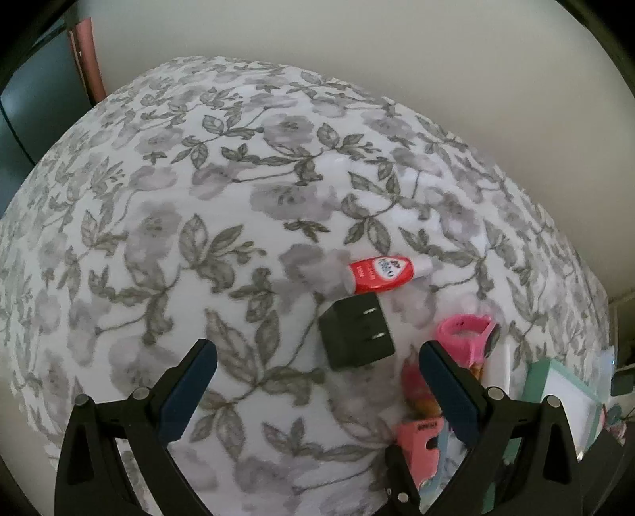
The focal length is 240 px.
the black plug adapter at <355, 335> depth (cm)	12.6
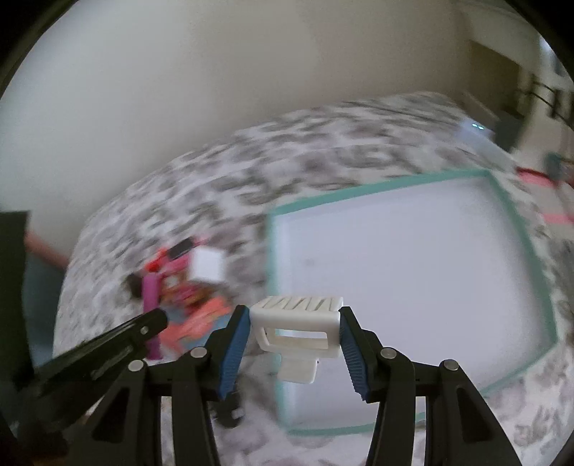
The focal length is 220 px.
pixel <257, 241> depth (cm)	27.9
